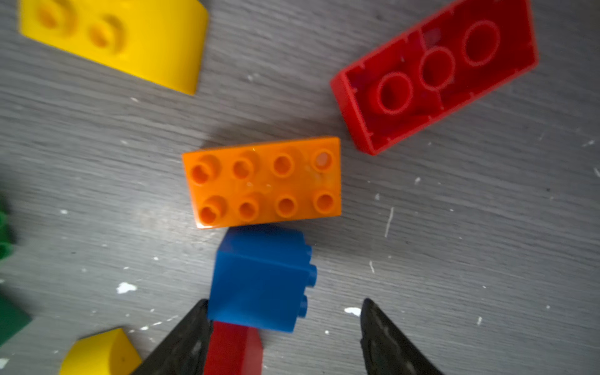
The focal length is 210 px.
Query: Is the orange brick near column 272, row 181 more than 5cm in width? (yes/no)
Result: No.
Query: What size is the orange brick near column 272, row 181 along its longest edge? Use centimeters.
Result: Taking its longest dimension, the orange brick near column 272, row 181 measures about 6.0cm.
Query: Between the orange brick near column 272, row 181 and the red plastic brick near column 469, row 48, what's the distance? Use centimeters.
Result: The real-world distance between the orange brick near column 272, row 181 and the red plastic brick near column 469, row 48 is approximately 9.1cm.
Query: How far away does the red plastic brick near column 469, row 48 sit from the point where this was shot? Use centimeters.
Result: The red plastic brick near column 469, row 48 sits 8.2cm from the camera.
